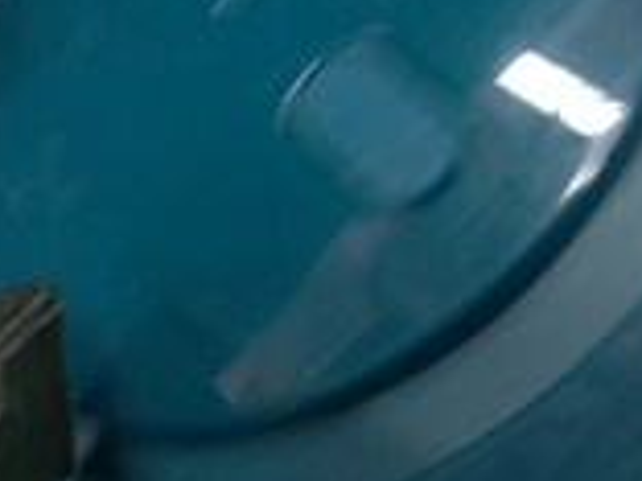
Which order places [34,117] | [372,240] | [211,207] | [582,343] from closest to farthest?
[582,343] < [372,240] < [211,207] < [34,117]

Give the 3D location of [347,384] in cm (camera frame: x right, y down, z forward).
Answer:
(0.3, 1.3, 8.1)

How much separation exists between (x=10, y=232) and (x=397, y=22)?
0.057 meters

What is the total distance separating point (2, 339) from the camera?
7.7cm

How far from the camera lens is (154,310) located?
10.1 centimetres

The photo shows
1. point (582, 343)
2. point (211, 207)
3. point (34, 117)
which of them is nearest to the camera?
point (582, 343)

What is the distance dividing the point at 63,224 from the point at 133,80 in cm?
2.5

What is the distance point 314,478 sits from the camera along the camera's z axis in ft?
0.259

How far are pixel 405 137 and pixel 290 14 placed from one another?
0.094 feet

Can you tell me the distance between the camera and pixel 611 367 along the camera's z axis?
0.208ft

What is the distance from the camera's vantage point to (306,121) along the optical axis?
9.2 centimetres

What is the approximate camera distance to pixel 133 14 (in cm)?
13.3

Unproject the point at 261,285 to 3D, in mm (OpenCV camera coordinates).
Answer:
(-6, 5, 96)

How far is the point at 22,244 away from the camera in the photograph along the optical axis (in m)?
0.113

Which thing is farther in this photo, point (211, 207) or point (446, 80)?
point (211, 207)

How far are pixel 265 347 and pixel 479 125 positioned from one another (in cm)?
3.1

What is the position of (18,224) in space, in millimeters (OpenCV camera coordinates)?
(-38, -2, 116)

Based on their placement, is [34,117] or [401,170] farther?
[34,117]

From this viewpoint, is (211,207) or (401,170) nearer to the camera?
(401,170)

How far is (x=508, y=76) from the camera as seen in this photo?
81mm

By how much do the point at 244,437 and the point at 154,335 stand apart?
0.018m

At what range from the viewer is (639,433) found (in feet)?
0.198

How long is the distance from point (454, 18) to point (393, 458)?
0.043 metres
